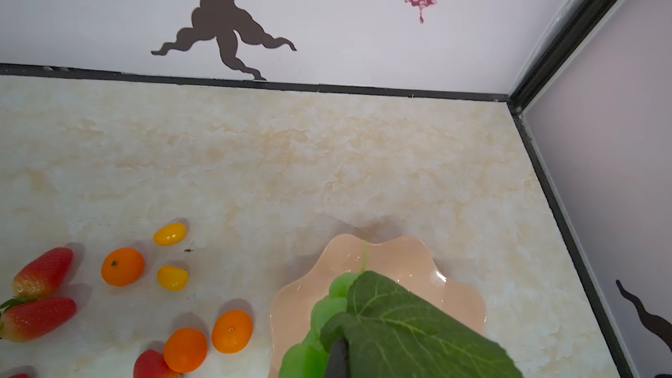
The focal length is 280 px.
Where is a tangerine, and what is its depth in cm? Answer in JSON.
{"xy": [231, 335], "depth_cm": 31.9}
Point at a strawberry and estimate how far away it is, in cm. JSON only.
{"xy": [30, 320], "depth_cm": 29.8}
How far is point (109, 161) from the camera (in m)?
0.44
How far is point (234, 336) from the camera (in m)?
0.32
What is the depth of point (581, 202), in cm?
51.6
